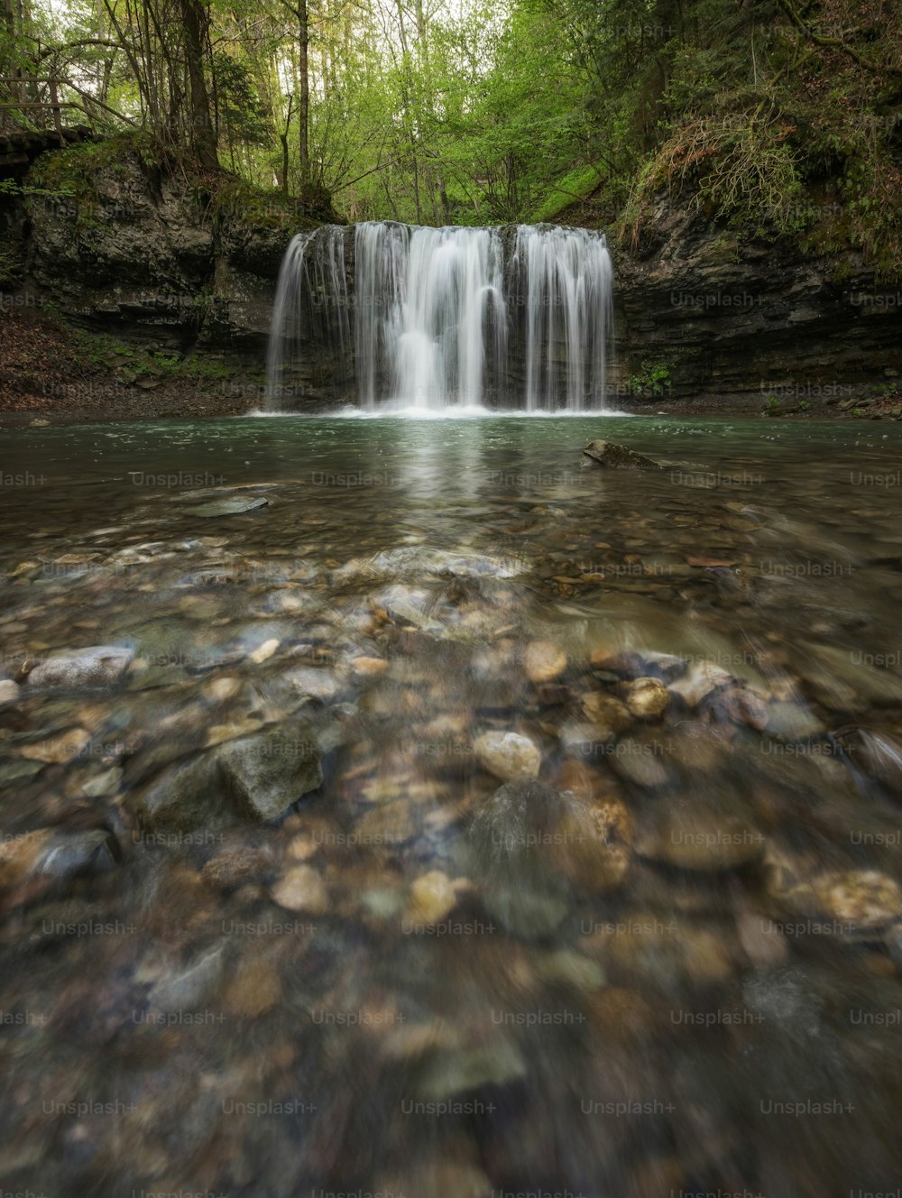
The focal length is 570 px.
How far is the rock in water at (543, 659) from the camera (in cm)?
159.2
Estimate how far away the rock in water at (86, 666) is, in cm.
156.3
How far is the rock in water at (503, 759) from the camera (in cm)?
128.3
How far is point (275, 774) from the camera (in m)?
1.172
